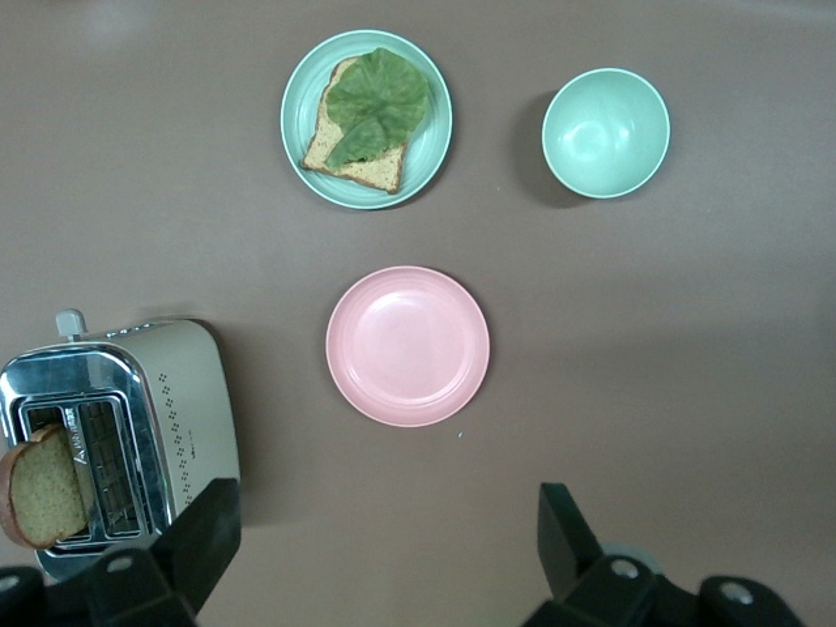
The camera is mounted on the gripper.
Query: How far is the pink plate from me, looking through this camera in centimeters? A rough figure will do. Just the number.
Result: 63
Query: Tell me how wide the pink plate is. I need it in centimeters. A rough figure will do. Just the number.
Result: 20
